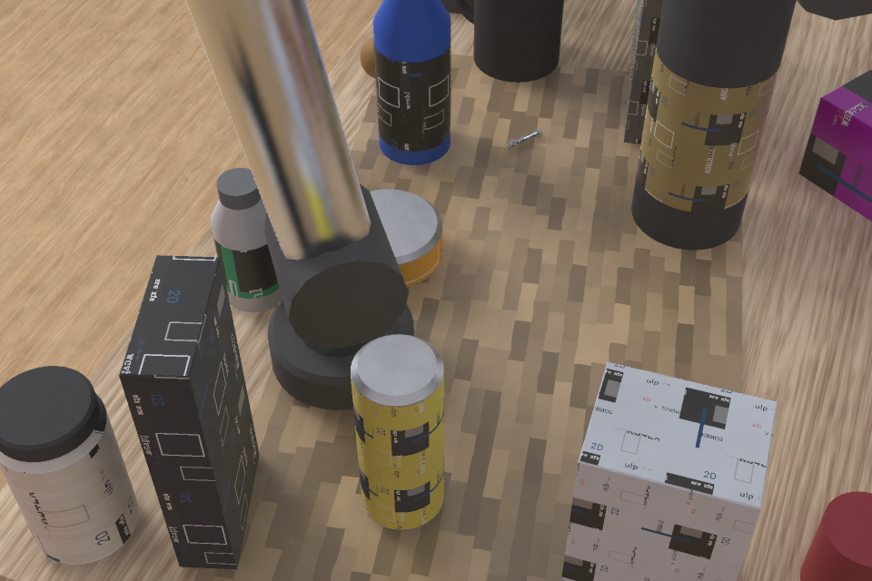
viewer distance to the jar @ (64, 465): 25.4 inches
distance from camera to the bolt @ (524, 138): 39.3 inches
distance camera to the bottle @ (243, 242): 32.1 inches
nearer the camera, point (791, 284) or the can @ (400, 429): the can @ (400, 429)
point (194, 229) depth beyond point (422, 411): 59.9 inches
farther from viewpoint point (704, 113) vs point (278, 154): point (704, 113)
